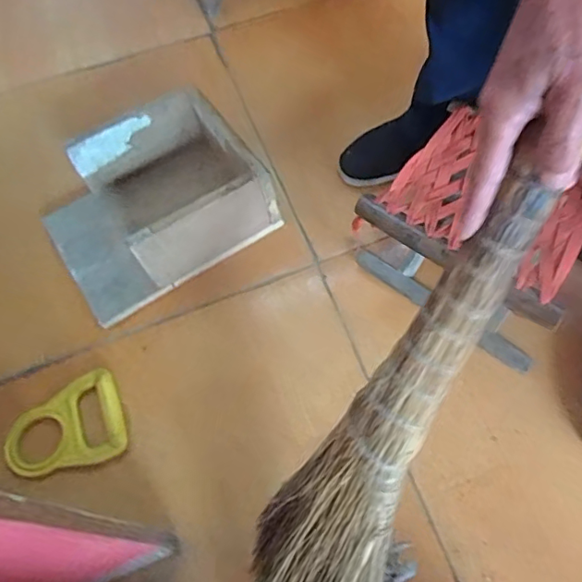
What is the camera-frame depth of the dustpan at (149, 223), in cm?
79.5
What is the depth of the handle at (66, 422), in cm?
68.8
